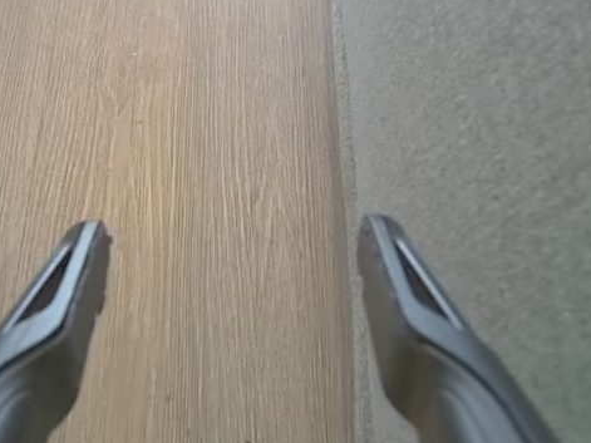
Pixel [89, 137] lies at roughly 39.1 cm from the camera.
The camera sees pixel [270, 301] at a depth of 36.8 cm.
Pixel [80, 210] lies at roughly 37.5 cm from the camera.
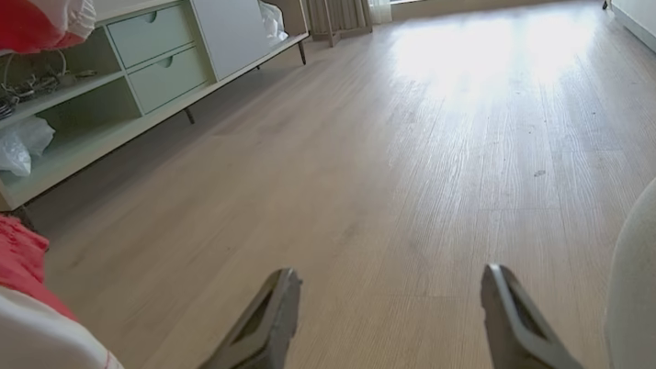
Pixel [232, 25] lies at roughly 196.1 cm from the camera.
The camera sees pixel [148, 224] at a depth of 131.0 cm.
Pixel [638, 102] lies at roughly 128.5 cm from the camera.
